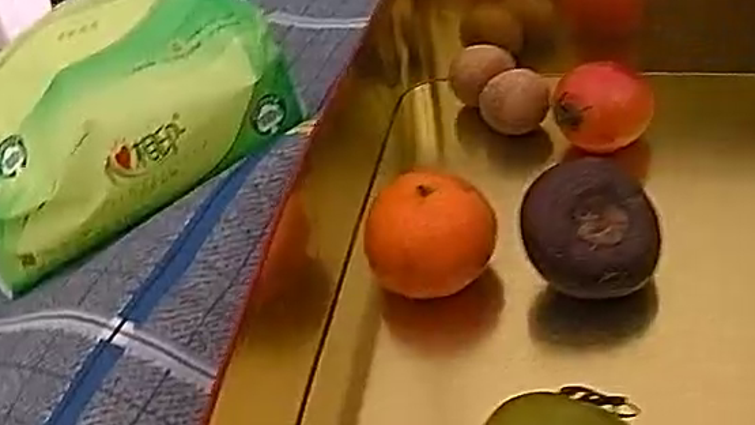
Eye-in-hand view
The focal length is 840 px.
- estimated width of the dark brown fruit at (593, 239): 39 mm.
